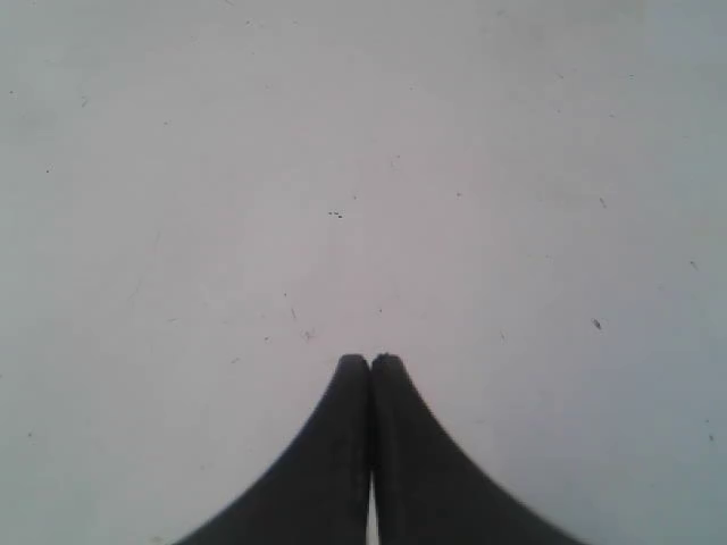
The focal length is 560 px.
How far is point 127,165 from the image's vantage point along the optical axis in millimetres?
341

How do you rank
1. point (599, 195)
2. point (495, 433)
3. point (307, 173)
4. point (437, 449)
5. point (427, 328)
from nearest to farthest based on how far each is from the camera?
point (437, 449), point (495, 433), point (427, 328), point (599, 195), point (307, 173)

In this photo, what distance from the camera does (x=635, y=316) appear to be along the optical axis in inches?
9.06

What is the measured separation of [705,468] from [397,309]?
12.4 cm

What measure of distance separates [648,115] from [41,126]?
1.268 ft

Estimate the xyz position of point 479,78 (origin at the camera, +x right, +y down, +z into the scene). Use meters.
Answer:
(0.077, -0.109, 0.365)

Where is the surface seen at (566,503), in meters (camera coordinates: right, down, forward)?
(0.067, 0.084, 0.186)

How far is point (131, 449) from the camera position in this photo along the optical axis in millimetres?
215

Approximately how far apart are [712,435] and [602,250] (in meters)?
0.09

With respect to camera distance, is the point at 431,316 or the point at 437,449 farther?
the point at 431,316

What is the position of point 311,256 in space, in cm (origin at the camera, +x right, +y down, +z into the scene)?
(-2.4, 0.4, 27.2)

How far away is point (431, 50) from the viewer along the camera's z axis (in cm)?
39.9

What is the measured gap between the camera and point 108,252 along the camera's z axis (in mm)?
290

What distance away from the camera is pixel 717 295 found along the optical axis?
0.23 meters

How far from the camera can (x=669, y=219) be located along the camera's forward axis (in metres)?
0.26

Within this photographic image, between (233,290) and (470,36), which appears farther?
(470,36)

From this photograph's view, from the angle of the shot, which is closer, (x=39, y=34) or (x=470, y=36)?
(x=470, y=36)

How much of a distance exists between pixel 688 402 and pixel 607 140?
0.15m

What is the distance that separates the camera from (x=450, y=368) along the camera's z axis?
0.731 ft

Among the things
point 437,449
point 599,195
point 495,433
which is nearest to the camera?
point 437,449

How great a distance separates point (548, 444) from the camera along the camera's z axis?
0.652ft

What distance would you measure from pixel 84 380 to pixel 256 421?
80 millimetres

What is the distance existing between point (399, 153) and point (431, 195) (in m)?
0.04
